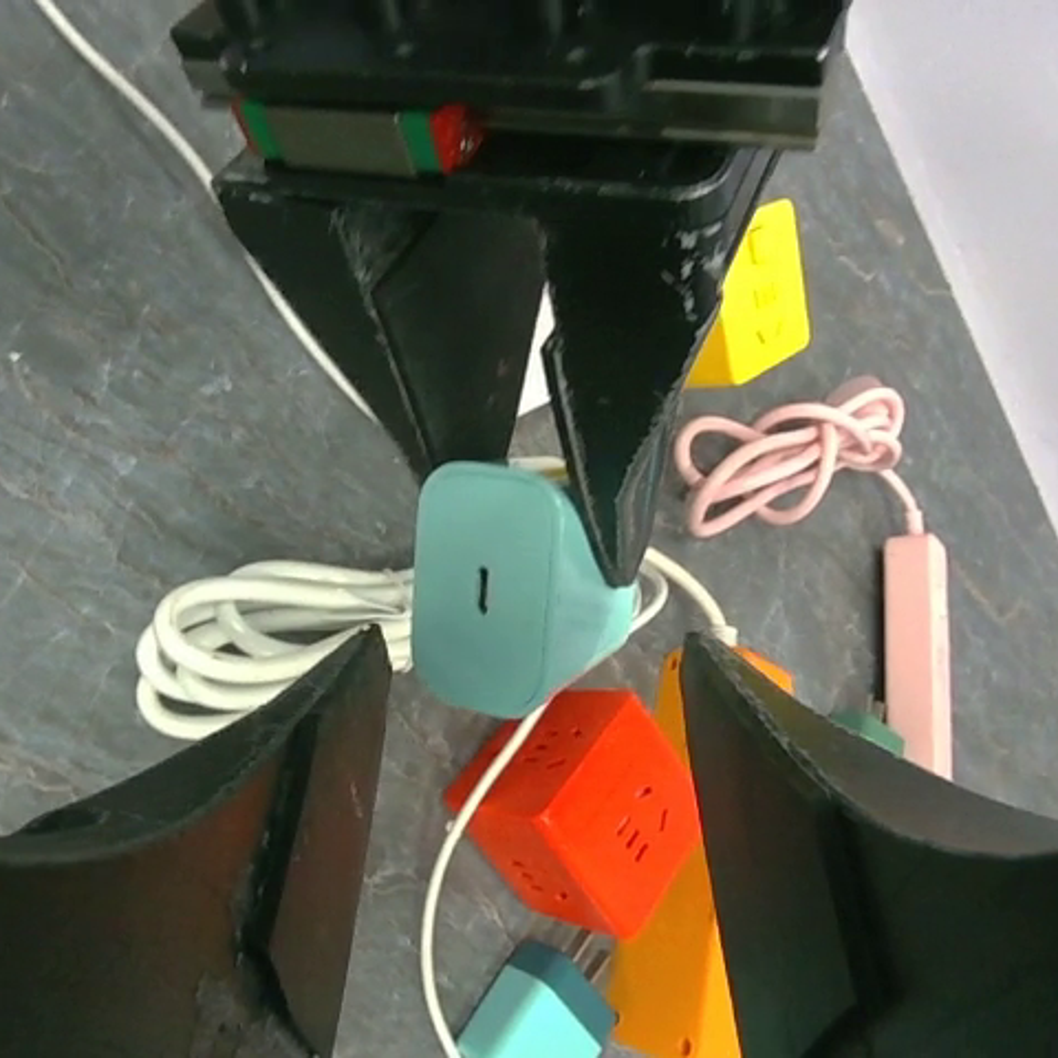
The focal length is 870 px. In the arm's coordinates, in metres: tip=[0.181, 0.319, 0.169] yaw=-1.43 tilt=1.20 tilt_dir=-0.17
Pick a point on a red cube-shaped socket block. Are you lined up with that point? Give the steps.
Red cube-shaped socket block: at (583, 812)
Going straight down, the gripper lands at: (523, 652)
Offset right in the picture ~ 0.098 m
Offset up in the picture ~ -0.039 m
Picture right, in the arm's axes = (cos(yaw), sin(yaw)) = (cos(-1.43), sin(-1.43)) = (0.140, -0.990)
Picture up, in the arm's axes = (-sin(yaw), cos(yaw)) = (0.990, 0.140)
Move = offset right * picture right + offset up * picture up = 0.098 * (0.140, -0.990) + (-0.039) * (0.990, 0.140) = (-0.025, -0.102) m
New position = tip + move = (0.181, 0.319) + (-0.025, -0.102) = (0.156, 0.217) m
Distance to move = sqrt((-0.025)**2 + (-0.102)**2) = 0.105 m
Lined up (within 0.02 m)? 0.105 >= 0.02, so no
